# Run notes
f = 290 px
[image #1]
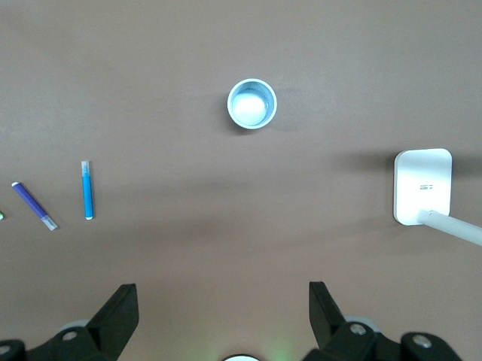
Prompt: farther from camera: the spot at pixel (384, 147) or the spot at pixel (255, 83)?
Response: spot at pixel (384, 147)

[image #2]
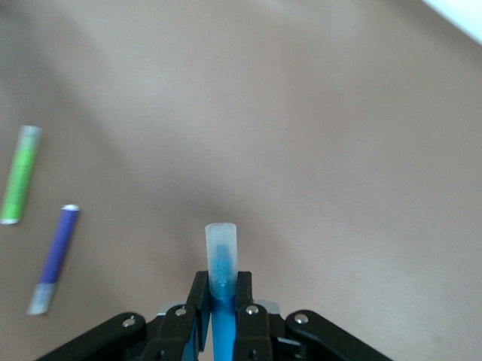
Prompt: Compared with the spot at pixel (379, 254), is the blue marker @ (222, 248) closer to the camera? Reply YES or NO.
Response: YES.

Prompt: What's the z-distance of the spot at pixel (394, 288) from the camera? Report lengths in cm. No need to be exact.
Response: 30

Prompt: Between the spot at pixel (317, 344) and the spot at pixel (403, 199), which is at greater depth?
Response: spot at pixel (403, 199)

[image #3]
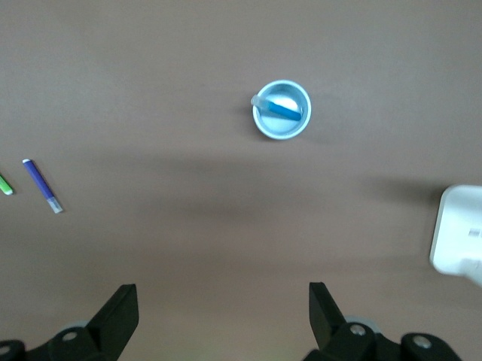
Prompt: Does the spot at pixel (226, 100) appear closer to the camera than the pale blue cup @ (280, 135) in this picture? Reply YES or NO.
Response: NO.

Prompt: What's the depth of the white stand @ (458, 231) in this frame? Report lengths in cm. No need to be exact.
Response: 53

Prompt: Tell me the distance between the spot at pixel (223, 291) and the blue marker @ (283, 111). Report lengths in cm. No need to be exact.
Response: 40

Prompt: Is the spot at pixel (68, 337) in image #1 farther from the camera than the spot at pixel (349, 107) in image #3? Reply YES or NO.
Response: NO.

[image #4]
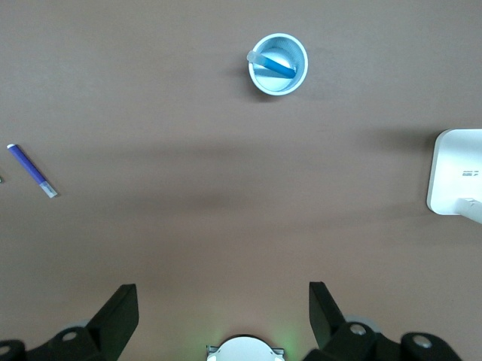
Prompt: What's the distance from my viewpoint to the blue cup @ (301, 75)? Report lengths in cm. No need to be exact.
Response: 45

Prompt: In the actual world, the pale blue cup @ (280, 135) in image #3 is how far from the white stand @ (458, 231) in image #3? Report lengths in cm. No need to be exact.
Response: 38

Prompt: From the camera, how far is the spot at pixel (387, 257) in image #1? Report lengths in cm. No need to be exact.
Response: 68

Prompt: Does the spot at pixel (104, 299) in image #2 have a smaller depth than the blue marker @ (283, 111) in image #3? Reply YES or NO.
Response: YES.

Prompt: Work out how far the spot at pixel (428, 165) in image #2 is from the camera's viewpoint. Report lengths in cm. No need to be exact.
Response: 31

